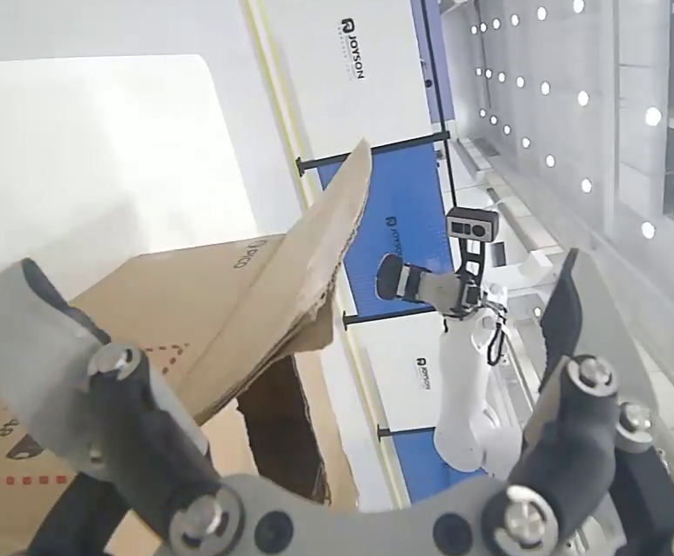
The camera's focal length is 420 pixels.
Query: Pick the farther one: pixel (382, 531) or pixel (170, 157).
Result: pixel (170, 157)
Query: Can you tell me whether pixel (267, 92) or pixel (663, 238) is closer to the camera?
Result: pixel (267, 92)
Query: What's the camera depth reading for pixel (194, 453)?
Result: 7.6 cm
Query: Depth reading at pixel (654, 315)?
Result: 554.2 cm
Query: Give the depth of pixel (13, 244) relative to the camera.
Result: 30.5 cm
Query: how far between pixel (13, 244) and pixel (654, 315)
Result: 704.9 cm
